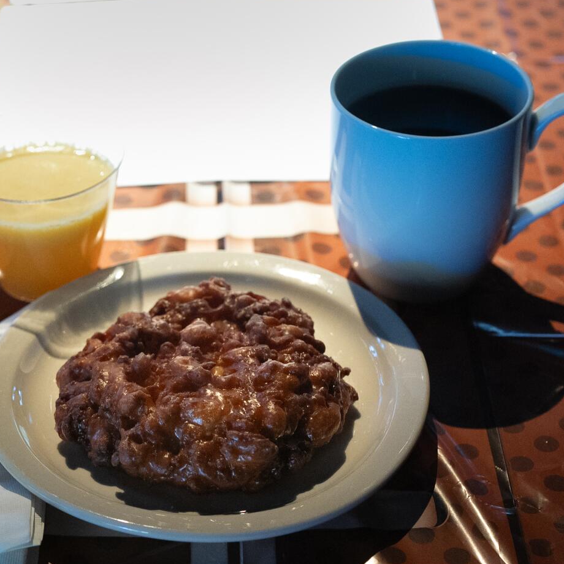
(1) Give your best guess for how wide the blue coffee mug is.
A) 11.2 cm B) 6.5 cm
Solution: A
